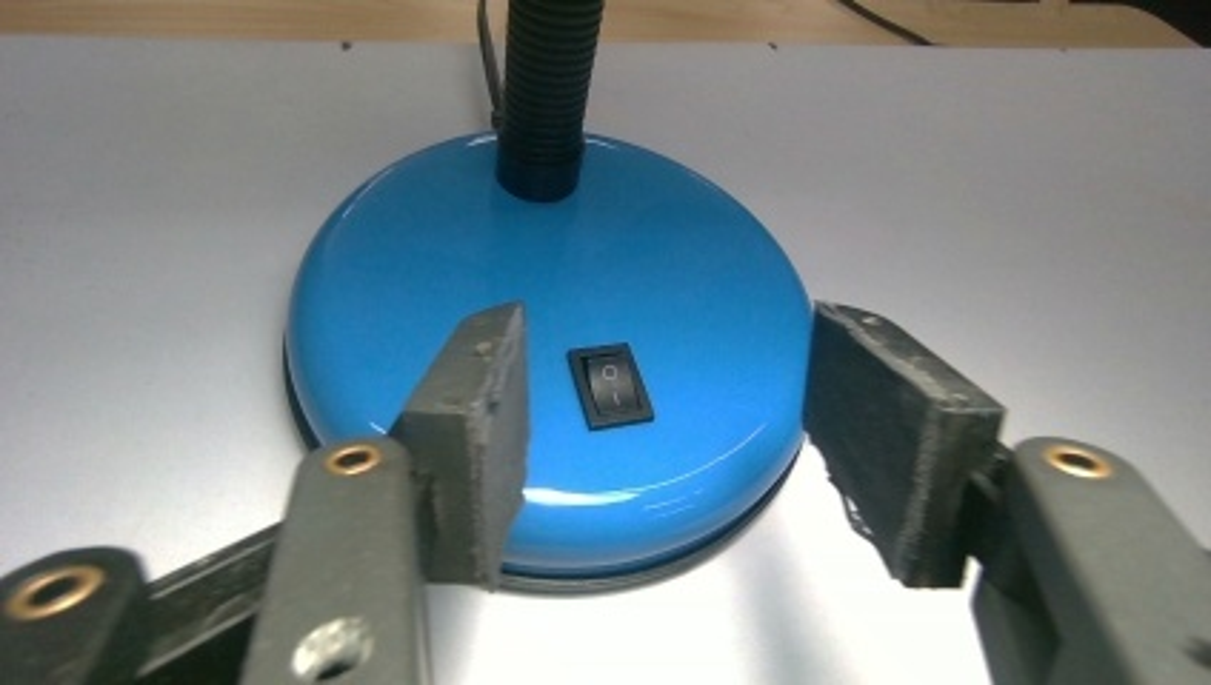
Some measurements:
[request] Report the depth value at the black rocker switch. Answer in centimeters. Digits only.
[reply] 13.9
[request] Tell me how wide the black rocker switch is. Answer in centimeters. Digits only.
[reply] 1.4
